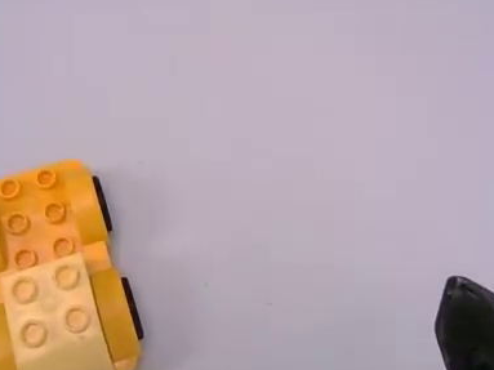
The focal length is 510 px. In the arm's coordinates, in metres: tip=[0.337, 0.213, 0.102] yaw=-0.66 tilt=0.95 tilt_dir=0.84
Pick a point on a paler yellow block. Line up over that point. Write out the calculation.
Paler yellow block: at (57, 307)
Going straight down, the gripper lands at: (164, 355)
Offset right in the picture ≈ -0.041 m
Offset up in the picture ≈ 0.014 m
Picture right, in the arm's axes = (cos(yaw), sin(yaw)) = (cos(-0.66), sin(-0.66)) = (0.790, -0.613)
Picture up, in the arm's axes = (-sin(yaw), cos(yaw)) = (0.613, 0.790)
Move = offset right × picture right + offset up × picture up = -0.041 × (0.790, -0.613) + 0.014 × (0.613, 0.790) = (-0.024, 0.036) m
Goal = tip + move = (0.337, 0.213) + (-0.024, 0.036) = (0.313, 0.249) m
Length of the move = √((-0.024)² + 0.036²) = 0.043 m
Lined up before the move (within 0.02 m)? 0.043 ≥ 0.02, so no
